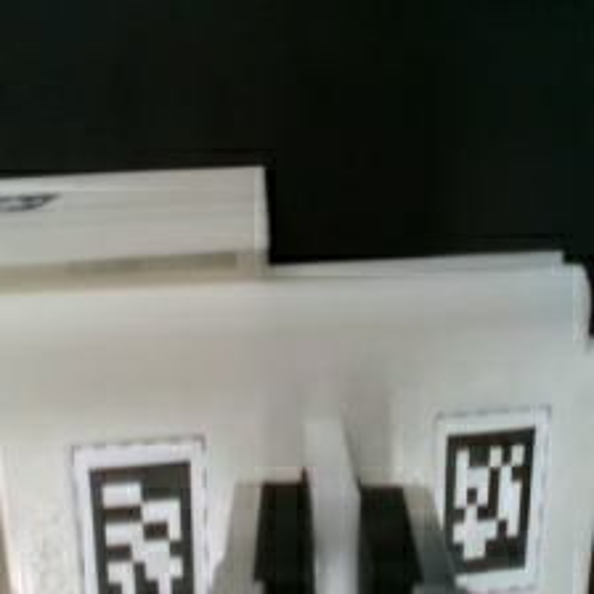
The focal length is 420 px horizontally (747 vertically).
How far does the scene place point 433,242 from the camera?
142 millimetres

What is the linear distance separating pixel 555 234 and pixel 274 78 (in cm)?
10.1

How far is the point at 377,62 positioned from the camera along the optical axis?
0.133 metres

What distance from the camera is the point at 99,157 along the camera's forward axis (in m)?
0.129

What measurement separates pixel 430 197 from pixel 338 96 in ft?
0.121

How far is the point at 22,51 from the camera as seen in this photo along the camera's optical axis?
12.3cm

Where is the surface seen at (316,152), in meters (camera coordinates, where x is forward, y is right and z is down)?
(0.135, 0.005, -0.025)

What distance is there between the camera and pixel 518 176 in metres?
0.142

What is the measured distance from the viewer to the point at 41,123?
0.415 ft

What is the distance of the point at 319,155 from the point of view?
13.5 centimetres

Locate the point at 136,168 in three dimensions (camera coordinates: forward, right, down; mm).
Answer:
(131, -51, -22)

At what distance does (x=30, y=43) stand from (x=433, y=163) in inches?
4.95

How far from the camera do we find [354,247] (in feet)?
0.459

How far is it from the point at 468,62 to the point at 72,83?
0.403 ft

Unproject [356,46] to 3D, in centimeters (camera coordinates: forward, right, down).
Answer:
(13.2, 1.7, -4.4)

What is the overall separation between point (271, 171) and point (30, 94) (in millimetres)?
73

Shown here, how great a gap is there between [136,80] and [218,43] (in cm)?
2.6

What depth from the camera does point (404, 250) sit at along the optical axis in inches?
5.57
